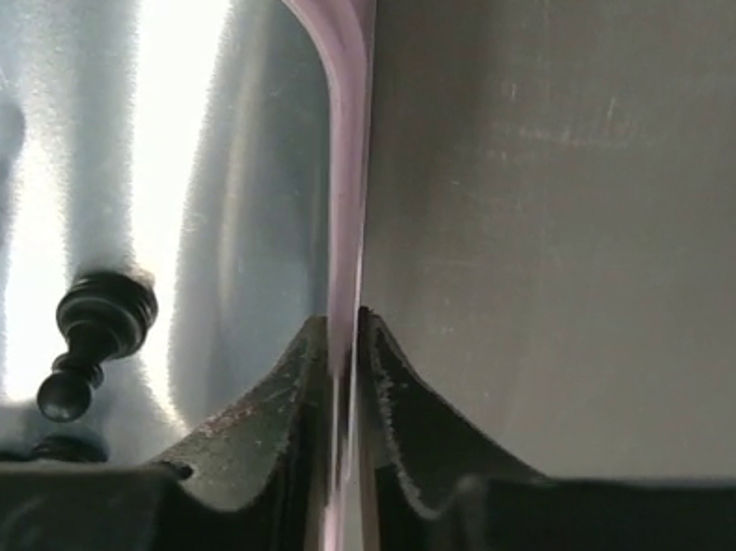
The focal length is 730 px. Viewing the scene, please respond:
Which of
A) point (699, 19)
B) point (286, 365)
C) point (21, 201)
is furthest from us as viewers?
point (21, 201)

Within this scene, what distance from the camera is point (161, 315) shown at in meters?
0.171

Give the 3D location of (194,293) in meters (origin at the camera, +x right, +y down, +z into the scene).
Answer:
(-0.039, 0.004, 0.167)

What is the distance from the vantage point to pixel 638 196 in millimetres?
157

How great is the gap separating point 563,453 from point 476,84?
116 millimetres

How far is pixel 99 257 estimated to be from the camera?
0.162 m

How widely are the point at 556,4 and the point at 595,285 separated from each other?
0.226ft

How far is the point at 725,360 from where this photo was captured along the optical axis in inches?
7.32

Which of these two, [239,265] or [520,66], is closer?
[520,66]

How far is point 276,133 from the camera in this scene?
141mm

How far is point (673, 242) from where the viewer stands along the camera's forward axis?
16.4 cm

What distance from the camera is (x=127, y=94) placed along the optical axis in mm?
137

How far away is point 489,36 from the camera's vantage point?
0.448ft

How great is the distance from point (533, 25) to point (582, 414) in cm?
11.0

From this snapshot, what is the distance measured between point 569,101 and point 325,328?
0.218 feet

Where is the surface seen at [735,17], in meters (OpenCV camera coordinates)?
(0.068, -0.048, 0.132)

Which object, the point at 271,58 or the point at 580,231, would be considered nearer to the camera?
the point at 271,58

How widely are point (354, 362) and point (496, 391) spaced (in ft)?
0.239

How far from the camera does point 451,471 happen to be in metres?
0.075

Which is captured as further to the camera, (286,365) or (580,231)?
(580,231)

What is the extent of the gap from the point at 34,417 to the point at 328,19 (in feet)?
0.498

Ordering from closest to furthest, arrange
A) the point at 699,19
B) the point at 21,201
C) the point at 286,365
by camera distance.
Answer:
the point at 286,365 → the point at 699,19 → the point at 21,201

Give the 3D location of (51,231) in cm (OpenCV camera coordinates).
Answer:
(-6.9, -1.0, 15.8)
